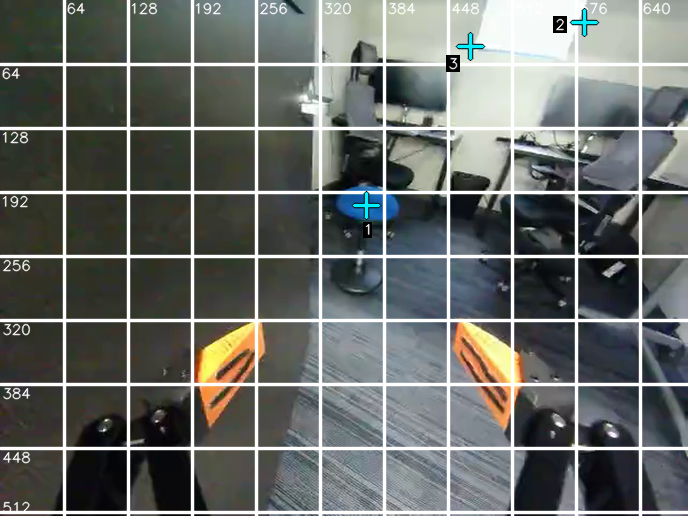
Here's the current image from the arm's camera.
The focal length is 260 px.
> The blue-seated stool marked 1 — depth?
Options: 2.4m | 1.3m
1.3m
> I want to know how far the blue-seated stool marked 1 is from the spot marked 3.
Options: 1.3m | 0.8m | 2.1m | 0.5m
2.1m
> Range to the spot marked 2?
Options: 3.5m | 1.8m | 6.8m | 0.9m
1.8m
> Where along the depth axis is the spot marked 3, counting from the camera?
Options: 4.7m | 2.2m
2.2m
